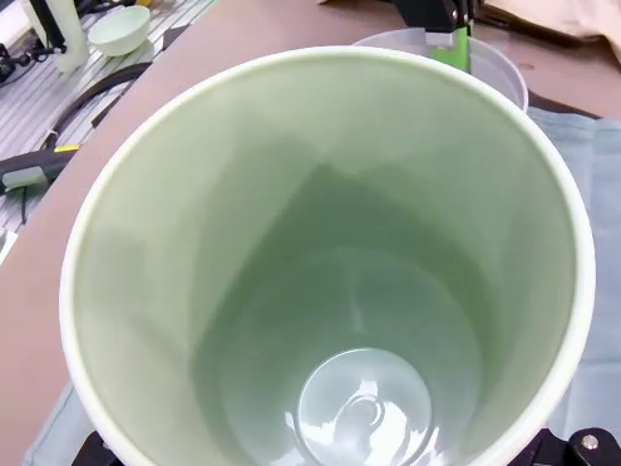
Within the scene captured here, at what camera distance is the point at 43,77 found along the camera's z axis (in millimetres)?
706

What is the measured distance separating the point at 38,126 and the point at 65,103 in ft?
0.192

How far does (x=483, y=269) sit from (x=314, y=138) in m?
0.057

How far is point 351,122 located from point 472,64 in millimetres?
174

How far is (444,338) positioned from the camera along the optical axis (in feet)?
0.485

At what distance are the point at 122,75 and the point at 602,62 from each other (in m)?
0.661

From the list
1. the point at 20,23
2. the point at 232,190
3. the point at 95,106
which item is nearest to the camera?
the point at 232,190

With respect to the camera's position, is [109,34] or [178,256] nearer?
[178,256]

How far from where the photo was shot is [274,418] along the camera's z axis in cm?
15.3

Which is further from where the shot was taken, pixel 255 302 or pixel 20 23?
pixel 20 23

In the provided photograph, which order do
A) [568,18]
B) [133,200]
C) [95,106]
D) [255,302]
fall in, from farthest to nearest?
[95,106] → [568,18] → [255,302] → [133,200]

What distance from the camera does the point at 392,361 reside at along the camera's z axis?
172 millimetres

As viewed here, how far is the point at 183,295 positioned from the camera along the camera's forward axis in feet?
0.386

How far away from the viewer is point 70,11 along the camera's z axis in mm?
621

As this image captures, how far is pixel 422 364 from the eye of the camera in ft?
0.536

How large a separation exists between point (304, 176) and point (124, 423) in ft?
0.261

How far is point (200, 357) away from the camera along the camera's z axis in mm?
122

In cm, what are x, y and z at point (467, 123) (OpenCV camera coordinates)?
(3.5, -2.5, 9.6)

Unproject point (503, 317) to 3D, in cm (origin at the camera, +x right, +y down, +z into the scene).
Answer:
(5.0, 2.2, 11.0)

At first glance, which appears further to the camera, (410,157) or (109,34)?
(109,34)

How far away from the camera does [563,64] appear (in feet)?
1.264

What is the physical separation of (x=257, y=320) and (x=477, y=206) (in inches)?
3.09

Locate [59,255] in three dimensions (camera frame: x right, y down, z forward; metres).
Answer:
(-0.190, 0.017, 0.308)
